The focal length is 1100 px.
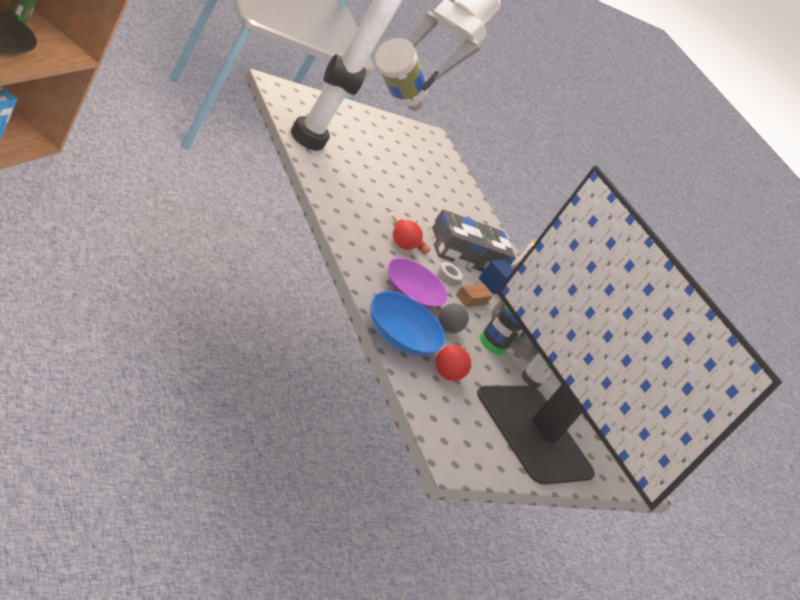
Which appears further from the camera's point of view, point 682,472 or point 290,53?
point 290,53

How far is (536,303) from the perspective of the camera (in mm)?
1983

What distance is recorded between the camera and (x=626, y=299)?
6.033 ft

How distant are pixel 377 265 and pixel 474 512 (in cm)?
88.0

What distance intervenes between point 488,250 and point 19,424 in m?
1.01

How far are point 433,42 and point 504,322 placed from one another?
10.885 ft

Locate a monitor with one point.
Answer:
[621, 351]

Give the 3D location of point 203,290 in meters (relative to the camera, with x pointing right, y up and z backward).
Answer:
(-0.503, 0.024, -2.825)

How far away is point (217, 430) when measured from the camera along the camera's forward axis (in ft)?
8.11

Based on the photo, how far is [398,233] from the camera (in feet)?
7.21

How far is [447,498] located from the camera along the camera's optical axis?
1.75 metres

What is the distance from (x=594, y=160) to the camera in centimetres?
511.5

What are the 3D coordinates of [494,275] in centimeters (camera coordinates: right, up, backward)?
(19.5, 5.1, -227.9)

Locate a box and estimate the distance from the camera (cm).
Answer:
(469,241), 227.1 cm

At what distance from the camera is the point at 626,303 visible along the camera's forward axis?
1838mm

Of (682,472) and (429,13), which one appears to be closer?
(682,472)

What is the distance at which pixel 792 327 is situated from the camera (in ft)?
15.95

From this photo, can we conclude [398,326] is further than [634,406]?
Yes

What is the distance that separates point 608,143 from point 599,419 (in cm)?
373.1
